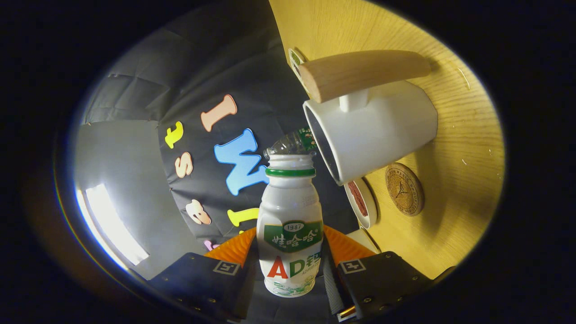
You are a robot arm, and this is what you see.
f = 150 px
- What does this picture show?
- A gripper with orange fingers is at a white and green bottle, with colourful letters on a dark surface and a white mug-like item on wood nearby.
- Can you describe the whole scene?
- This is a round, wide-angle view with black edges, and a white bottle with a green label sits between the gripper's orange fingers. Colourful letter shapes lie on a dark surface to the left. To the right, a white mug-like item with a wooden piece and a round brown disc are on a light wooden surface.
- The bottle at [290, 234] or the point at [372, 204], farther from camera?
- The point at [372, 204]
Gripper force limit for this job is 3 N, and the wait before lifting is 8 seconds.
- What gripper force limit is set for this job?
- 3 N
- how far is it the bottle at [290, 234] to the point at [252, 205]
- ~76.2 centimeters
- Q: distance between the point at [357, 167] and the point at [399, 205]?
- ~19.7 centimeters
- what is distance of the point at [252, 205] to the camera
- ~79.8 centimeters
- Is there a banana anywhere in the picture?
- No, there is no banana in view.
